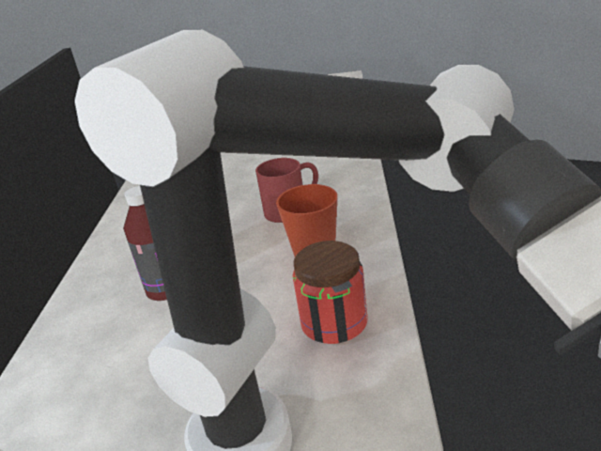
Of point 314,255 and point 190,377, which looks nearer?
point 190,377

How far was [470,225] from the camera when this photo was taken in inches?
96.53

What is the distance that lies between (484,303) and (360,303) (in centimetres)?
149.0

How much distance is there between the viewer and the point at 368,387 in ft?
2.021

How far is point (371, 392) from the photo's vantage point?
61.0 cm

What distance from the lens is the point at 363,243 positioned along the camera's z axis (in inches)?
33.66

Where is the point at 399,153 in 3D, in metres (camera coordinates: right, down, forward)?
(0.076, -0.055, 0.434)

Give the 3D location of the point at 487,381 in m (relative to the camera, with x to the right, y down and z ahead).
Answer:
(0.569, 0.472, 1.718)

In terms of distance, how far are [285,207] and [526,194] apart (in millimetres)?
484

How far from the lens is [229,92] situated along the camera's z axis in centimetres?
36.7

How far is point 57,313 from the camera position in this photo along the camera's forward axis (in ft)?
2.652

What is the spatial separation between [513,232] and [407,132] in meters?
0.105

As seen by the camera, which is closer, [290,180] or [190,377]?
[190,377]

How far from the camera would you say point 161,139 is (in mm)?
340

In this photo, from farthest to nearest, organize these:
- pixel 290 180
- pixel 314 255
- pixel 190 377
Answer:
pixel 290 180 > pixel 314 255 > pixel 190 377

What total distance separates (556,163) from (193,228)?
25.2 centimetres

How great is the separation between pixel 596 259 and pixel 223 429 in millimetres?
345

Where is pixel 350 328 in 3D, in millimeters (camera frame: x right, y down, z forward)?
(59, 120, 666)

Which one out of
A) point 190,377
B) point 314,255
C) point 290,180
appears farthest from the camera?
point 290,180

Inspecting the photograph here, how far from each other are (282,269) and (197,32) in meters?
0.485

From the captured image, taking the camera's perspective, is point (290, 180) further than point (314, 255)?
Yes

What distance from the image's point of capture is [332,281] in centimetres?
63.0

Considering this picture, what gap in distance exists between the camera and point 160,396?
0.647m
